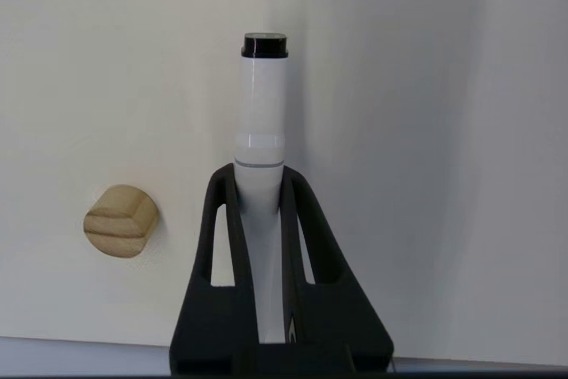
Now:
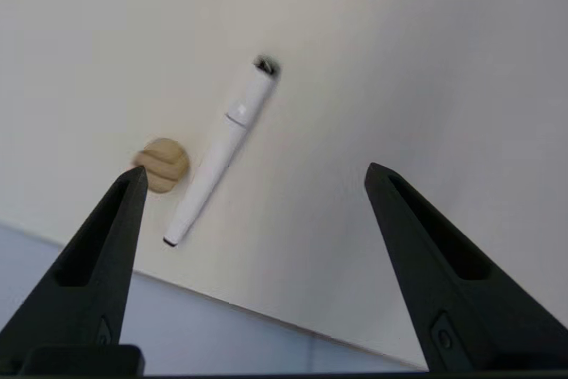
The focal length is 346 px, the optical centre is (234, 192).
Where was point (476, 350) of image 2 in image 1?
on the gripper
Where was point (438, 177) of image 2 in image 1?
[503, 103]
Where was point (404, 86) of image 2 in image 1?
out of view
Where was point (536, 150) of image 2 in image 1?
out of view
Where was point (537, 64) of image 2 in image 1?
out of view
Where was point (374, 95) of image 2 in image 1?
[365, 19]
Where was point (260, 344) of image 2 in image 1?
out of view
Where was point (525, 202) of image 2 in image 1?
out of view
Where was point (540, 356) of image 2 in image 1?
on the gripper
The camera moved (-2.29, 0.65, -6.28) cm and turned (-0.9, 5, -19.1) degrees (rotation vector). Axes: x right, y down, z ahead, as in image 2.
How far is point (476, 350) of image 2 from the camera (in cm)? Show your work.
Same point in image 1: it moves with the camera, so can't triangulate
Estimated depth ~ 7.0 cm
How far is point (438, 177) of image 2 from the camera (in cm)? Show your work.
Same point in image 1: (503, 103)
Lens distortion: small
Without the rotation = (503, 103) rotated by (0.9, -5, 19.1) degrees = (472, 186)
Shift in x = 472 - 438 = 34 px
Pixels from centre = 472 - 234 = 238 px
Depth = (focal length * move right - pixels from centre * move ahead) / shift = (346 * (-2.29) - 238 * (-6.28)) / 34 = (-792.34 - (-1494.64)) / 34 = 702.3 / 34 = 20.7 cm
